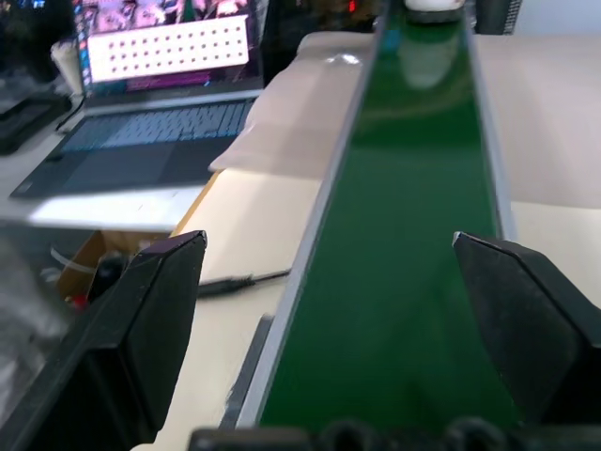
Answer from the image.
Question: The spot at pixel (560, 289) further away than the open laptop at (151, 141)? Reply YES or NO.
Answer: NO.

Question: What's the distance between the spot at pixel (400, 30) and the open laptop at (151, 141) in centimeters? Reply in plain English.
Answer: 37 cm or so.

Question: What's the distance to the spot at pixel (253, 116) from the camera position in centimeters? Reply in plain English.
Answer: 42 cm from the camera.

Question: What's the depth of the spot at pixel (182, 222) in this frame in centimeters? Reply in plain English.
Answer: It's roughly 30 cm from the lens.

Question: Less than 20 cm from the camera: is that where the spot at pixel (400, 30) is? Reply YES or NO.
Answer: NO.

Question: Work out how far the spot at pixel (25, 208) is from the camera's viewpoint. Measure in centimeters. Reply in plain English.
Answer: The depth is 46 cm.

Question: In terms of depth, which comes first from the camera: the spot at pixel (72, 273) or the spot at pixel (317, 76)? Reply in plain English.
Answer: The spot at pixel (317, 76) is nearer.

